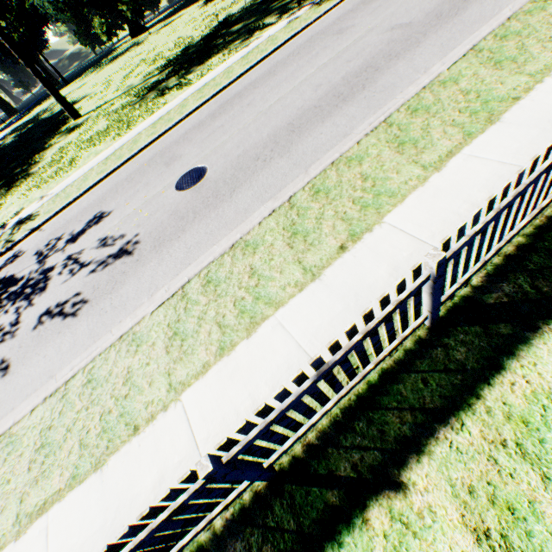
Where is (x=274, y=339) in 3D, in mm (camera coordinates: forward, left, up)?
(3871, 18, -889)

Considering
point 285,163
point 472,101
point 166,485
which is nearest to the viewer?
point 166,485

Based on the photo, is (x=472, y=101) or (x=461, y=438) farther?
(x=472, y=101)

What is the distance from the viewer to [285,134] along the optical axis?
7.41m

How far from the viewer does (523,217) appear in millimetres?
3211

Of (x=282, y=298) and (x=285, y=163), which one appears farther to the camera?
(x=285, y=163)

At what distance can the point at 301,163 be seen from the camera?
6.34 metres

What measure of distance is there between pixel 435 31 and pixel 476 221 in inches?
324

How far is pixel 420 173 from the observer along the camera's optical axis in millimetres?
4570

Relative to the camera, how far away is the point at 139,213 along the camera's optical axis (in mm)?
8141

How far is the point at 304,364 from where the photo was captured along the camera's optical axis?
3.50 meters

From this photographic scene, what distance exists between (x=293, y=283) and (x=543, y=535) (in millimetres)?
3377

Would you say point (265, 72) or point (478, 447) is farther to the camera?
point (265, 72)

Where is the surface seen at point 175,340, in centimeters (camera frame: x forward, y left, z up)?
(458, 167, -107)

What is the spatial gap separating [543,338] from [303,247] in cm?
312

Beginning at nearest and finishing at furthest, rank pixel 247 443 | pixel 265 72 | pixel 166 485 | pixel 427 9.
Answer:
pixel 247 443 < pixel 166 485 < pixel 427 9 < pixel 265 72

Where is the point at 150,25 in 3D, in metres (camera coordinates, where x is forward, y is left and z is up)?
(60.62, 27.57, 55.04)

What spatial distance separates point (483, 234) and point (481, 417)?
1.78 metres

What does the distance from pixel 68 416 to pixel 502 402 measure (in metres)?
6.00

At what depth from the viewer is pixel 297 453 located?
3.06 m

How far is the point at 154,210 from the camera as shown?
784cm

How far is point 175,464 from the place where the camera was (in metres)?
3.41

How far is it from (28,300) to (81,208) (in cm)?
423
